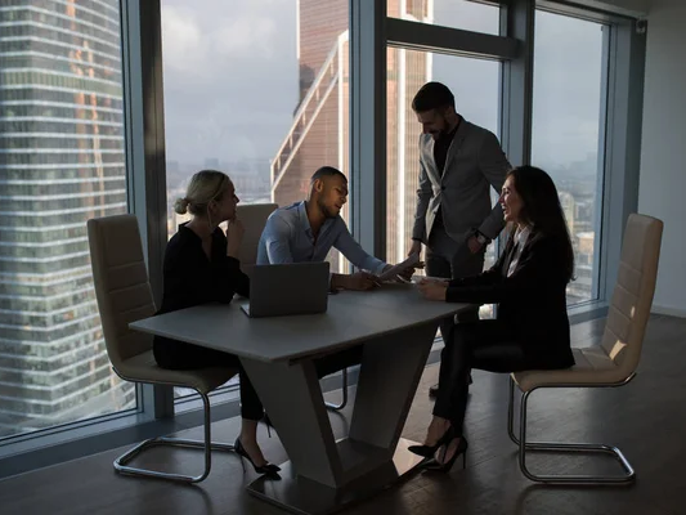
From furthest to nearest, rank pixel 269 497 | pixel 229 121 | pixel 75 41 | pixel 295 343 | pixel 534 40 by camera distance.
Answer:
pixel 534 40, pixel 229 121, pixel 75 41, pixel 269 497, pixel 295 343

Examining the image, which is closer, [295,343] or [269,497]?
[295,343]

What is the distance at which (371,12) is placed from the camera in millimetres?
4709

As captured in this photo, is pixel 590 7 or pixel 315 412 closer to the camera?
pixel 315 412

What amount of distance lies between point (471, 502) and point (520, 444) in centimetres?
34

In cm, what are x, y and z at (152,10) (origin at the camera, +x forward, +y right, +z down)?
(377, -92, -120)

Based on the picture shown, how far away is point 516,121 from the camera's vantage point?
19.4 feet

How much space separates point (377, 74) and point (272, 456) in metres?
2.45

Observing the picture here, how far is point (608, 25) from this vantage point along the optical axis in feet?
22.8

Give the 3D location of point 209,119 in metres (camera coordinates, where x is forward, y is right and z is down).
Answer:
(4.20, -0.72, -0.75)

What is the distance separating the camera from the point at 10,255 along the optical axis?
3.52 metres

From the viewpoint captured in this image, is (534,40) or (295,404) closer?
(295,404)

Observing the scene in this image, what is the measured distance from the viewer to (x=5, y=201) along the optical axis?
11.4 feet

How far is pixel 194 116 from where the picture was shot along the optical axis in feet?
13.6

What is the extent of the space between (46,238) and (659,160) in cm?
519

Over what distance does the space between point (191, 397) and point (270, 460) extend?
3.18 ft

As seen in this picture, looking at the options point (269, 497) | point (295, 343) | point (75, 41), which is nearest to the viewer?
point (295, 343)

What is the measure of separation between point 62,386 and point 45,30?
5.43ft

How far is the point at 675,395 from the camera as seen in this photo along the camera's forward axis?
442cm

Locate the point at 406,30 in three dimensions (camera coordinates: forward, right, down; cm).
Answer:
(496, 40, -146)

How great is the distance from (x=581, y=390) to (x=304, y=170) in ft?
6.92

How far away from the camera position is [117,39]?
3.81 metres

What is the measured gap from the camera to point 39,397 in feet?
12.0
